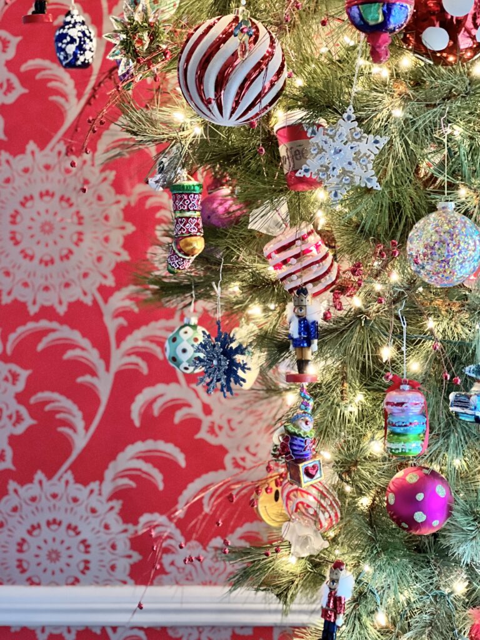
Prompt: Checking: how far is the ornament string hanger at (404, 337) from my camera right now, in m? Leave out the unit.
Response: 1.40

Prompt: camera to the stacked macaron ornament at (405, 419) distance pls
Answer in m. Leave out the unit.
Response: 1.34

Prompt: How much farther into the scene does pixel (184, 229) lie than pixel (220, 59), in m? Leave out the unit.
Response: 0.21

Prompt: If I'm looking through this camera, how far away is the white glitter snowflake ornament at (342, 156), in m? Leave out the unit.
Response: 1.25

